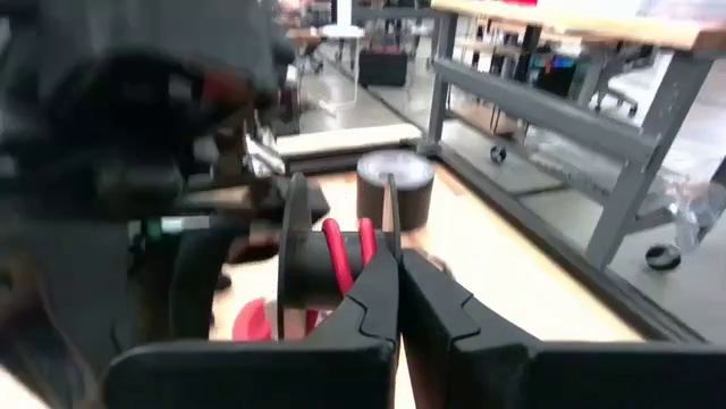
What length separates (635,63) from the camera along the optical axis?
3.46 meters

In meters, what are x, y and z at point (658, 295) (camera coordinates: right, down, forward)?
(1.217, 0.387, 1.486)

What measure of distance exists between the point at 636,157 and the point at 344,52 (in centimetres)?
393.9

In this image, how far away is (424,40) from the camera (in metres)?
5.20

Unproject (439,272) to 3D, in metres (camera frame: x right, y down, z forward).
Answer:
(0.018, 0.017, 0.087)

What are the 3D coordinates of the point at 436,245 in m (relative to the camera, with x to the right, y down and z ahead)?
(0.098, 0.058, 0.480)

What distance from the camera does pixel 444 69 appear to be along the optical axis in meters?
1.98

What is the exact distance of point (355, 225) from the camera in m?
0.52

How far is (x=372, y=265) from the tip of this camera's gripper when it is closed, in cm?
2.0

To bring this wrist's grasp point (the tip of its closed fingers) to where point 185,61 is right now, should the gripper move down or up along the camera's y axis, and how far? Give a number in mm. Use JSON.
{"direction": "up", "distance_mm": 53}

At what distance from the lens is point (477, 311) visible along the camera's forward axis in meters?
0.07

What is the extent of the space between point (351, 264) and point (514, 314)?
1.093 ft

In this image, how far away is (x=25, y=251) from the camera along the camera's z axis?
0.09 m

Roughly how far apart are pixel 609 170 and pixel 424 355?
1.60m

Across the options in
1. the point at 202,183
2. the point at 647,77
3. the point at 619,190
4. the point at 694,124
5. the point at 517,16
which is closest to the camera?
the point at 202,183

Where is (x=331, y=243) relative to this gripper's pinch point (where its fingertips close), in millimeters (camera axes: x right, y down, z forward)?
(-20, -5, 6)

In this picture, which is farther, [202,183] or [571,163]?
[571,163]

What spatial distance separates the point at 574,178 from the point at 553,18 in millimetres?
565

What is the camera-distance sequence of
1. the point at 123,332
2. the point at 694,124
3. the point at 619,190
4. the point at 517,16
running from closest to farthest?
the point at 123,332
the point at 619,190
the point at 517,16
the point at 694,124

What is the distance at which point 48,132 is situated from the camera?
100 millimetres

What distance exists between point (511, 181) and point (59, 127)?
8.078ft

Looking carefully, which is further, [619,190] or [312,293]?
[619,190]

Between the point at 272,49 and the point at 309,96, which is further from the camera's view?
the point at 309,96

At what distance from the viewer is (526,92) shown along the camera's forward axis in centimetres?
146.9

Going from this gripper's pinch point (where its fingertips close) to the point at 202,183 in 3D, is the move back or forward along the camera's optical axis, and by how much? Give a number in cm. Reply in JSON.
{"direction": "forward", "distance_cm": 2.5}

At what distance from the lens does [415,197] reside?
18.80 inches

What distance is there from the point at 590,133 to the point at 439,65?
3.291 feet
